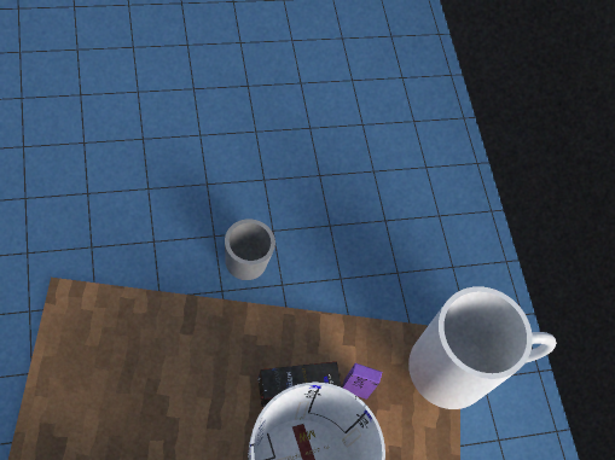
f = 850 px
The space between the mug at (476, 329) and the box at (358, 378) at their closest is 0.04 m.
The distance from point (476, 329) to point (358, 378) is 0.13 m.
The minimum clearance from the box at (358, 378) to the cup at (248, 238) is 0.12 m.
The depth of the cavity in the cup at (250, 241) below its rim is 0.04 m.
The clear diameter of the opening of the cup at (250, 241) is 0.04 m.
